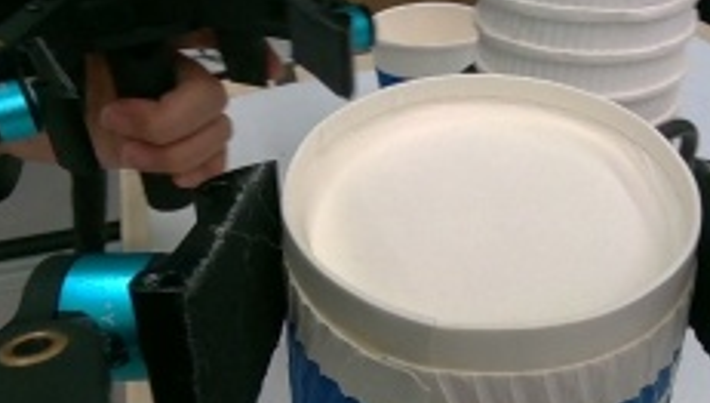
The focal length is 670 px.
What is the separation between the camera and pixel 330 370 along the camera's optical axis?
0.276 ft

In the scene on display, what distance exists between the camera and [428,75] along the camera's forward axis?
0.406m

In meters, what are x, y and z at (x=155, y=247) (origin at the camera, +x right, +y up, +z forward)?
(-0.117, -0.028, 0.411)

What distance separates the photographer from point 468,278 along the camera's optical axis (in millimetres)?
81

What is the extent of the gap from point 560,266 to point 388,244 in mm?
22

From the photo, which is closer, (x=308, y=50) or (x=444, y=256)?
(x=444, y=256)

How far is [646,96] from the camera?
21.4 centimetres

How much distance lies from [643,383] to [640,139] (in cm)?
3.7

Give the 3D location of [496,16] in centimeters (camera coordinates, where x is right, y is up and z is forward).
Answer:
(4.7, 6.1, 22.1)

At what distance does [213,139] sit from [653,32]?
179 millimetres

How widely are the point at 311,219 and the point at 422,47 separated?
32.4 cm

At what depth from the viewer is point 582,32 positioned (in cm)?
20.4

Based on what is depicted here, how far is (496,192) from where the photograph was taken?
0.093 meters

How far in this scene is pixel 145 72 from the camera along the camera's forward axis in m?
0.281

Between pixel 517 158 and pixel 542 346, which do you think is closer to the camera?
pixel 542 346

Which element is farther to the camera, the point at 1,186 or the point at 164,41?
the point at 1,186

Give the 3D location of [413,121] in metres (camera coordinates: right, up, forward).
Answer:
(0.009, 0.012, 0.103)

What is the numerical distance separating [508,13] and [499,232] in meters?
0.147

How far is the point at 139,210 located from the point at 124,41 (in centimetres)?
21.7

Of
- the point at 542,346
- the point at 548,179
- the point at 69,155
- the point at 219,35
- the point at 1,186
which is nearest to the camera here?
the point at 542,346

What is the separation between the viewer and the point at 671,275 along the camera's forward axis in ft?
0.252

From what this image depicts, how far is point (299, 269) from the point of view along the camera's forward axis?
85mm

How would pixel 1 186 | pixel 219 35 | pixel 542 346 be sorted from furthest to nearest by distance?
pixel 1 186 → pixel 219 35 → pixel 542 346
